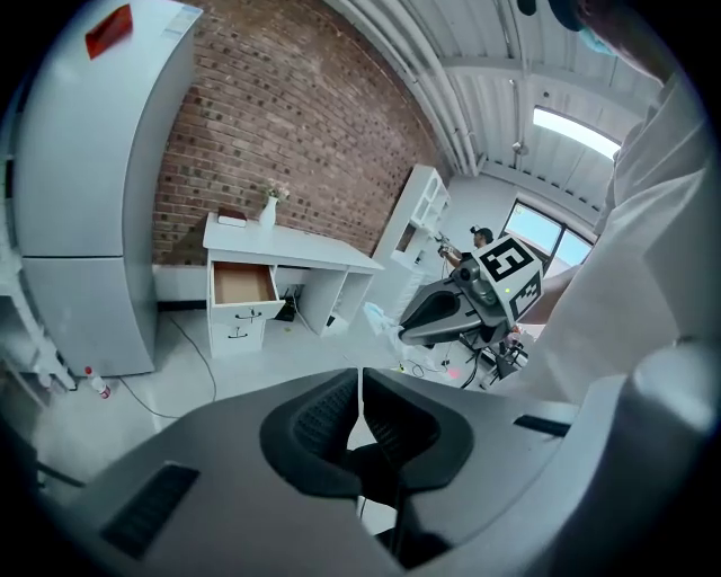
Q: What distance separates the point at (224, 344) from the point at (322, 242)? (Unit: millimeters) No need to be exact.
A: ~1035 mm
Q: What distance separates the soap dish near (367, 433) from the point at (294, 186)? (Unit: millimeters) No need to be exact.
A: No soap dish in view, so I can't say.
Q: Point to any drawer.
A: (240, 283)
